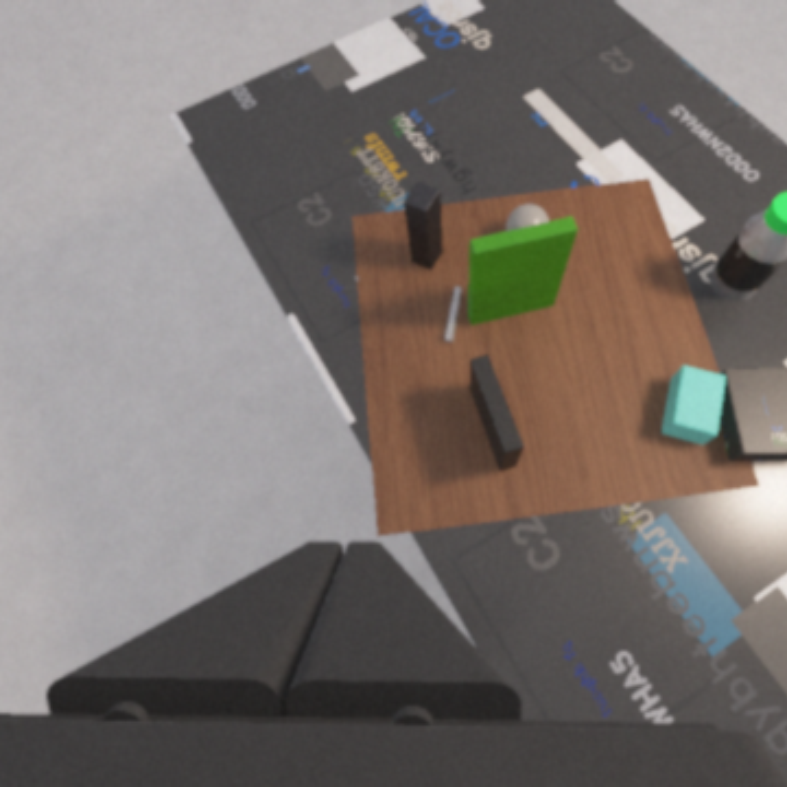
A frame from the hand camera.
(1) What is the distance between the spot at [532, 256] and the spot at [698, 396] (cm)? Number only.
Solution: 17.2
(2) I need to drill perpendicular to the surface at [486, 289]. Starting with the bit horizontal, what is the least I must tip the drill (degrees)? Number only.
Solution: 0
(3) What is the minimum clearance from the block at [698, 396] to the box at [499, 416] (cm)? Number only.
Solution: 12.3
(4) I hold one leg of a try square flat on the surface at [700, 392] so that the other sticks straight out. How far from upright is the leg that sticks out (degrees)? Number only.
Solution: 0
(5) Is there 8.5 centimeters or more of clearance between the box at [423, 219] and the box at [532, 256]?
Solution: nope
